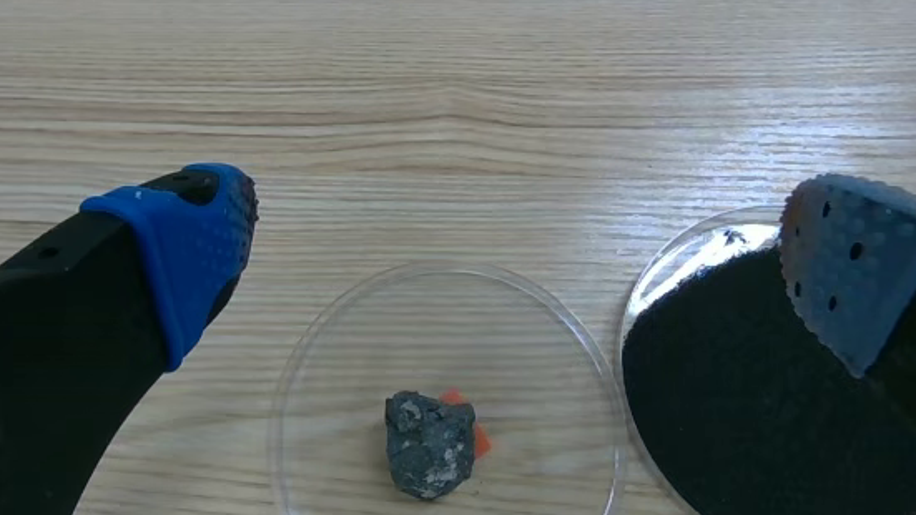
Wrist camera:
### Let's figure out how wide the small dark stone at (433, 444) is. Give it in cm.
approx. 2.2 cm

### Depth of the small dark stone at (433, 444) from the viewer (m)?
approx. 0.159 m

